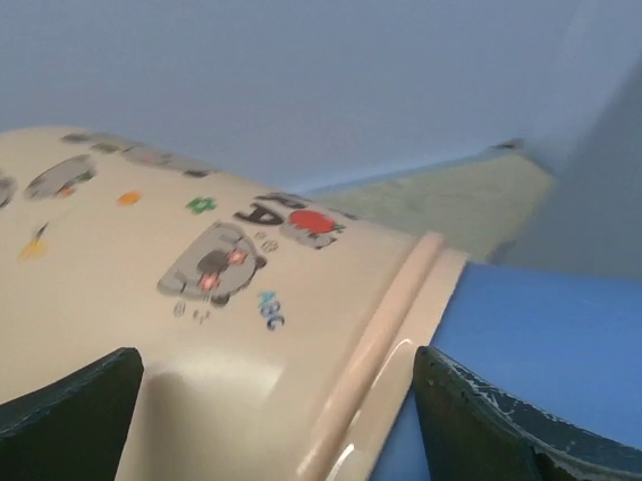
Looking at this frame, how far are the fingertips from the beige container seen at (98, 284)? 6.8 centimetres
